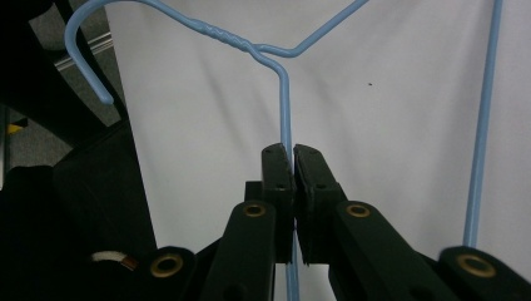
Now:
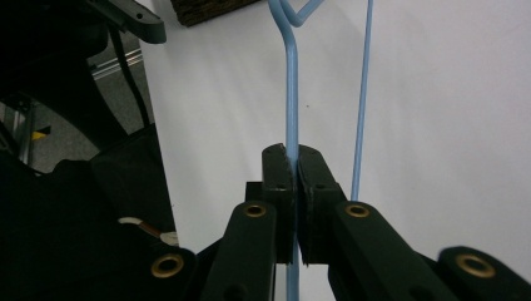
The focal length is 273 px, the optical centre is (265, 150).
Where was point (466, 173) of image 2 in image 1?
out of view
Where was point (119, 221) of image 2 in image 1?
[93, 257]
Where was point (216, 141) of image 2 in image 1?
[228, 142]
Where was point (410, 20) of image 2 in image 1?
out of view
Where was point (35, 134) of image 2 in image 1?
[11, 127]
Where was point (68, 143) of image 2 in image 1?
[48, 136]
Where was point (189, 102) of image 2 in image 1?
[181, 81]
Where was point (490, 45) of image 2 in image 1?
out of view
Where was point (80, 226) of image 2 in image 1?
[29, 275]
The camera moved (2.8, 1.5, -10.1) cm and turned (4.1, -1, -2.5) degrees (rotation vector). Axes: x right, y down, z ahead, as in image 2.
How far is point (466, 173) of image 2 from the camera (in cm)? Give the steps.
Match in image 1: out of view, so can't triangulate
Depth ~ 21.5 cm
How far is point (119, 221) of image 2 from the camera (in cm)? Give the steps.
Match in image 1: (93, 257)
Lens distortion: small
With the camera's turn undone = (93, 257) rotated by (-4.1, 1, 2.5) degrees = (90, 271)
Disparity in y = 271 - 221 = 50 px
Pixels from centre = 271 - 150 = 121 px
Depth = (focal length * move down - pixels from centre * move ahead) / disparity = (273 * 1.5 - 121 * (-10.1)) / 50 = (409.5 - (-1222.1)) / 50 = 1631.6 / 50 = 32.6 cm
